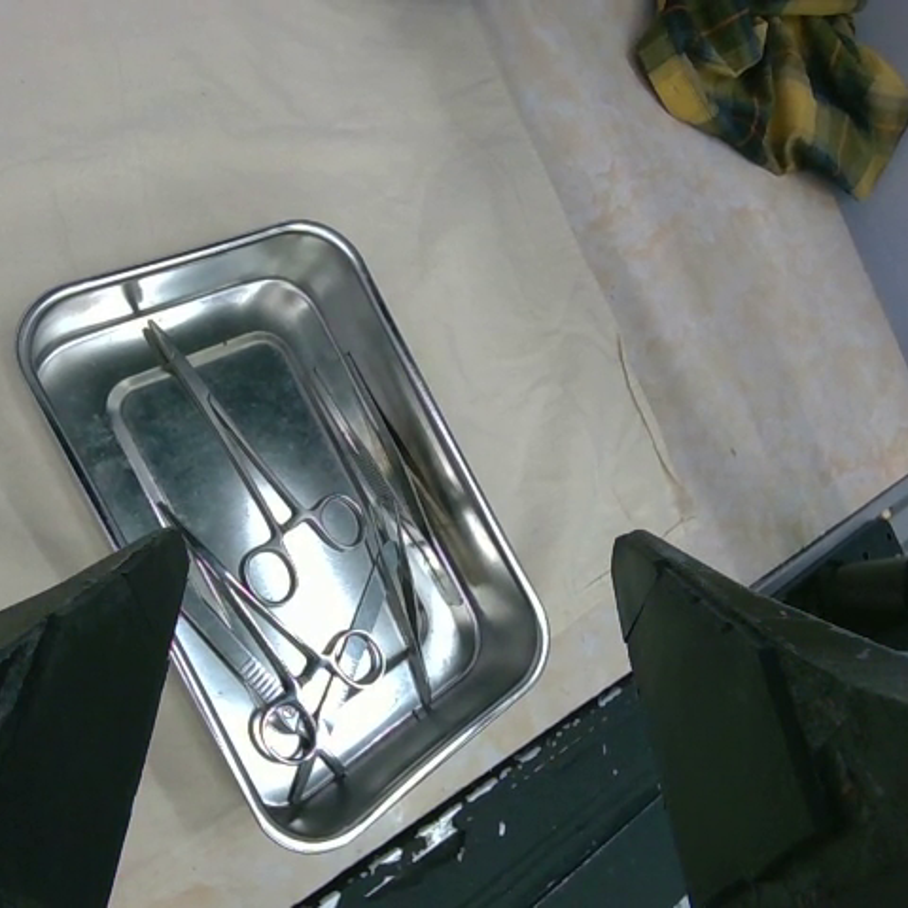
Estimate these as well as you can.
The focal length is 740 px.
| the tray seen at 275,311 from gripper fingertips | 24.6 cm |
